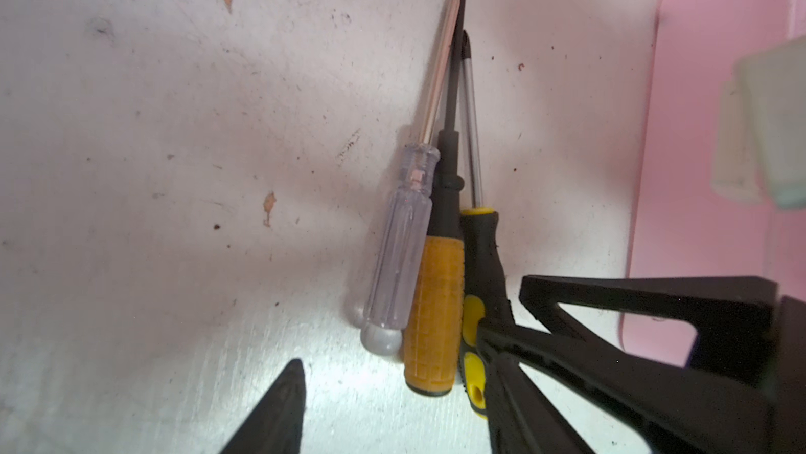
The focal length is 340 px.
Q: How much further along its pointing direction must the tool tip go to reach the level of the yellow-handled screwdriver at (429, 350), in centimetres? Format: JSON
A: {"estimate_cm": 2.8}
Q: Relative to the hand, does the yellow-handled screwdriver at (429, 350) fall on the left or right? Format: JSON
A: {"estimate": "right"}
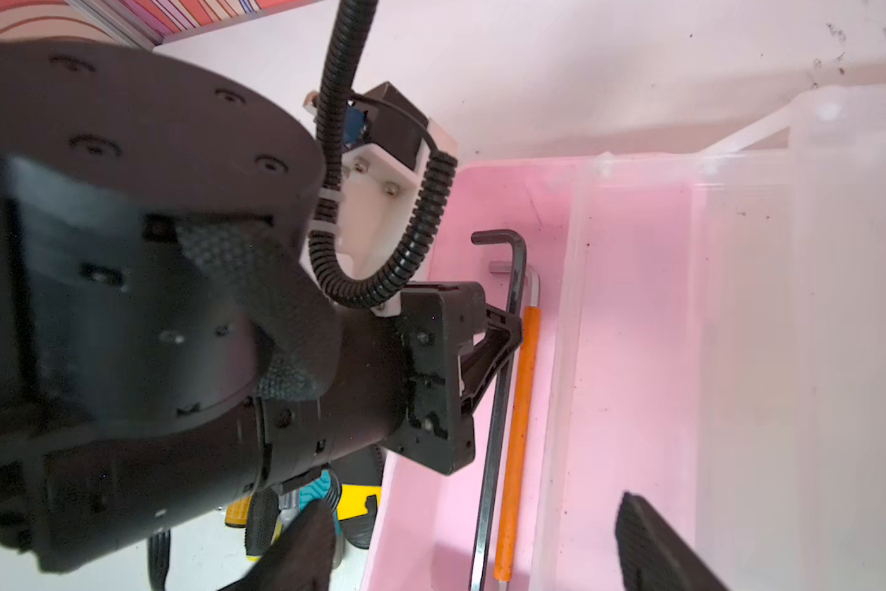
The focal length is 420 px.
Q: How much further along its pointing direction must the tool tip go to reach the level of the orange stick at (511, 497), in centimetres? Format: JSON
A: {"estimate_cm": 12.1}
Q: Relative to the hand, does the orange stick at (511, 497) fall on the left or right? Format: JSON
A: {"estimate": "right"}
